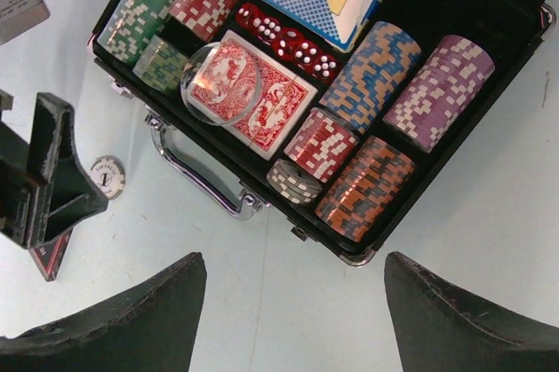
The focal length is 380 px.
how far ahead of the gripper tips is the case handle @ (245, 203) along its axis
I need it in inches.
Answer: 4.4 in.
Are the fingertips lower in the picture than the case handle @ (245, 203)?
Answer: Yes.
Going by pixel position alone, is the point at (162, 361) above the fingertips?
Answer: No.
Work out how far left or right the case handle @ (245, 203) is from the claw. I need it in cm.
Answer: My estimate is 3.7 cm to the left.
